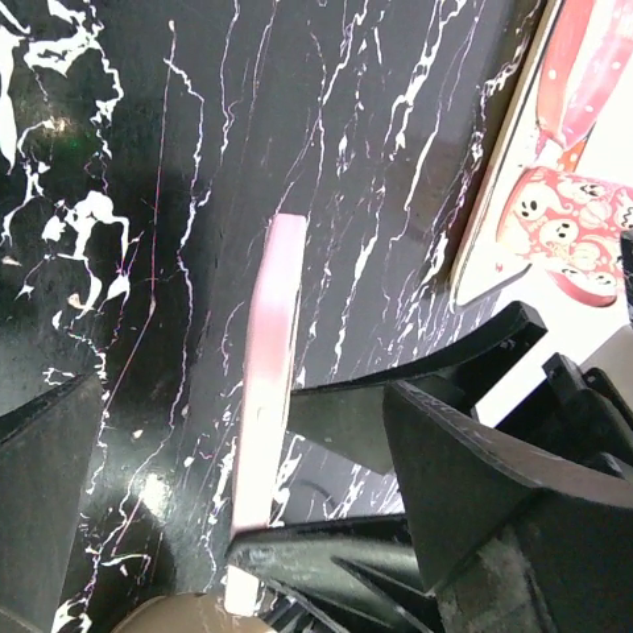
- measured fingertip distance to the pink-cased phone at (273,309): 1 in
